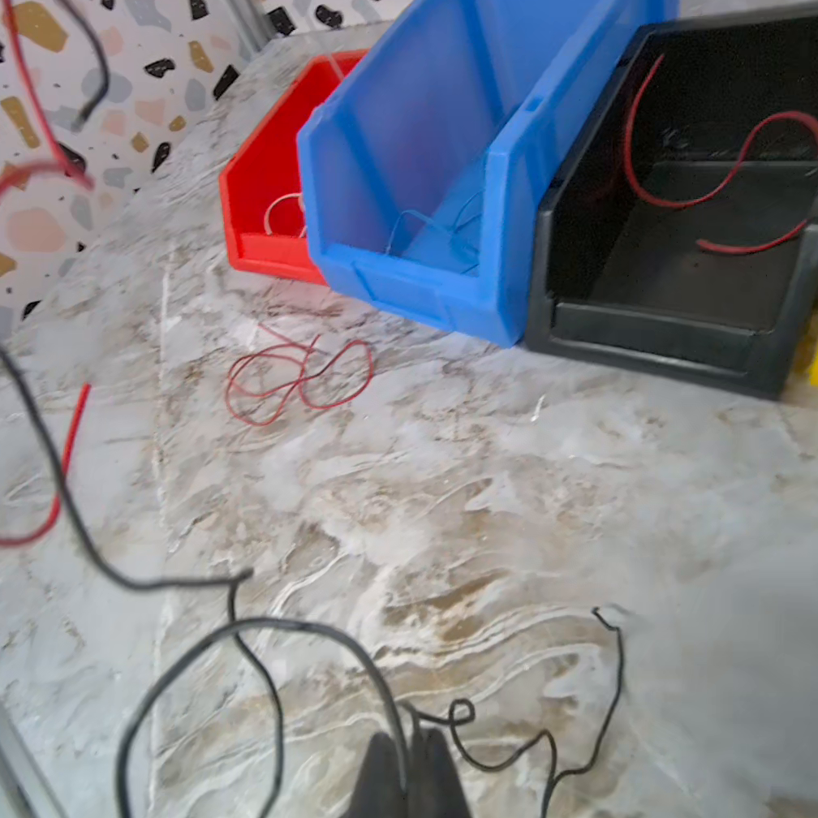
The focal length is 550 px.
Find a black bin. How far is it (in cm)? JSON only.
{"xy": [661, 291], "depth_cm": 30.9}
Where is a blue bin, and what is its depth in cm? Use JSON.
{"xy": [445, 132], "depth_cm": 40.7}
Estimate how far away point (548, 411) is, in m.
0.303
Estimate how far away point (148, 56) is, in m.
0.714
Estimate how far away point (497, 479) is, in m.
0.295
